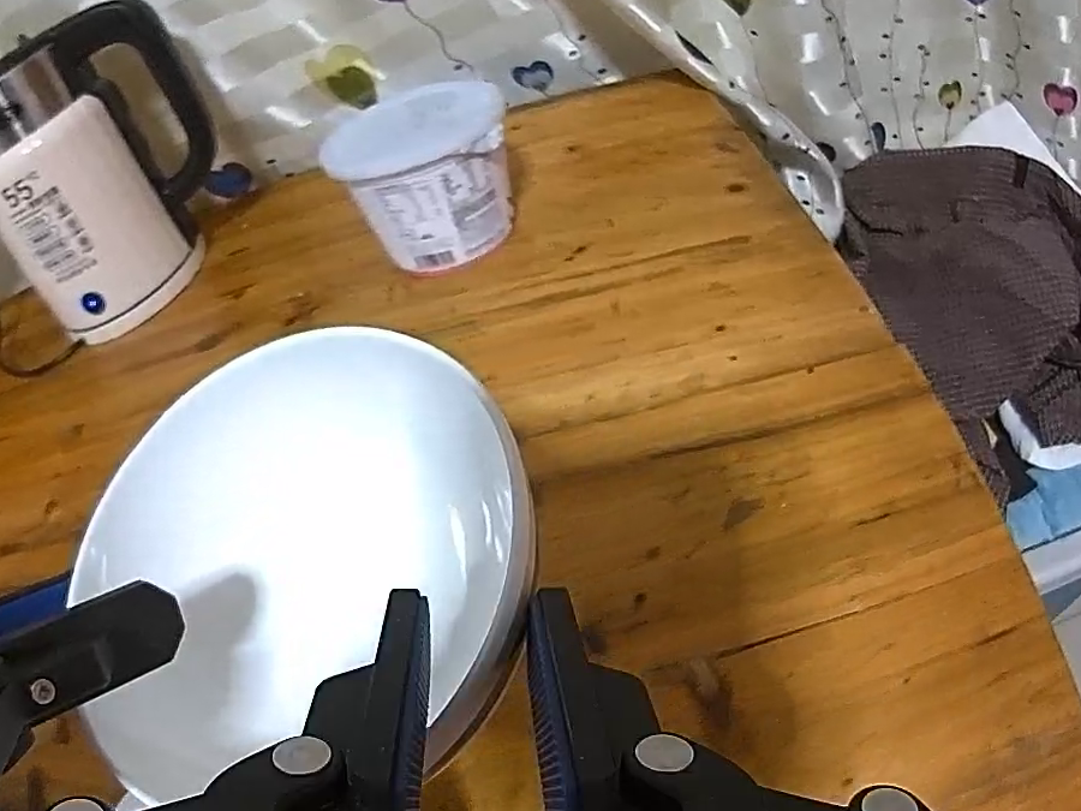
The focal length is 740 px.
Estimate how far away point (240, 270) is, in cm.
55.1
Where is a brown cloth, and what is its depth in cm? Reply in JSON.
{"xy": [1010, 278], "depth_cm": 50.3}
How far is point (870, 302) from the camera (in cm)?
33.4
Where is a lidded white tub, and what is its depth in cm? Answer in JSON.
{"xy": [428, 182], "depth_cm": 40.2}
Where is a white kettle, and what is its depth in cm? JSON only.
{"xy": [85, 218], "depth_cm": 48.4}
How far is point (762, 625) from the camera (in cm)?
24.8
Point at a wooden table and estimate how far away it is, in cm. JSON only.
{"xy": [770, 506], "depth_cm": 28.0}
